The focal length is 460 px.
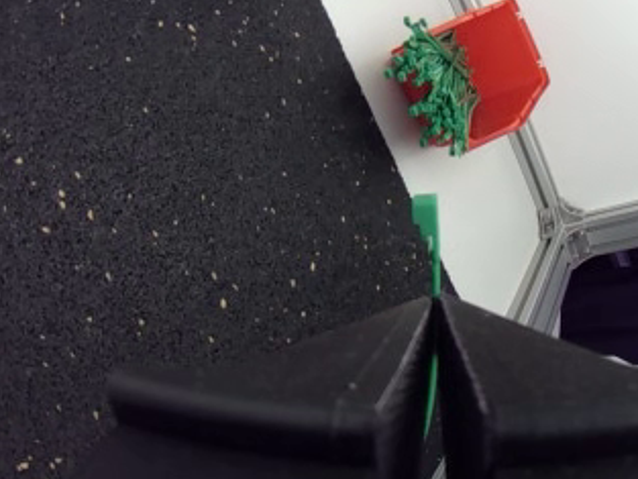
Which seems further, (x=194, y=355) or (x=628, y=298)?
(x=628, y=298)

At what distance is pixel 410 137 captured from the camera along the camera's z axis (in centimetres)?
53.4

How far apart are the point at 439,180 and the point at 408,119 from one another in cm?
8.8

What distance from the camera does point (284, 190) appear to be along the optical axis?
378 millimetres

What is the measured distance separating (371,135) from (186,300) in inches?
10.32

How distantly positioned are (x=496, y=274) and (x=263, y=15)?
464 mm

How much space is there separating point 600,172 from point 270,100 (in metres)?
0.628

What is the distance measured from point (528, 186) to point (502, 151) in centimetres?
10.4

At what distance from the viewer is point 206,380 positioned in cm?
4.8

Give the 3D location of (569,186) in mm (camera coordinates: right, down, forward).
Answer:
(456, -91, 752)

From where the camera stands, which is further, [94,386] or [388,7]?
[388,7]

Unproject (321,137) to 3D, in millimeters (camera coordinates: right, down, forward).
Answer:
(1, -92, 415)

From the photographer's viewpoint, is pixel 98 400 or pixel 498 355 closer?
pixel 498 355

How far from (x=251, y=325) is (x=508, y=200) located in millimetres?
521

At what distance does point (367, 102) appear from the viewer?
488mm

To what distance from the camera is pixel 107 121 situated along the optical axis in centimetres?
28.0

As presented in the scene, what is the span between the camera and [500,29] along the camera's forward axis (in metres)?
0.575

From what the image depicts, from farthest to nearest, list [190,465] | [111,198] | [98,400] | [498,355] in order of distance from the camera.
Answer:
[111,198] → [98,400] → [498,355] → [190,465]

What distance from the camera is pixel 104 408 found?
0.824ft

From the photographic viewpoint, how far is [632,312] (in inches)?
34.55

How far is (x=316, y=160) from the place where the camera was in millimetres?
408

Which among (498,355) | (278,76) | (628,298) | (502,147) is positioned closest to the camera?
(498,355)

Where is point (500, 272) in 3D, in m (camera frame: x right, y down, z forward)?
(0.260, 0.051, 0.633)
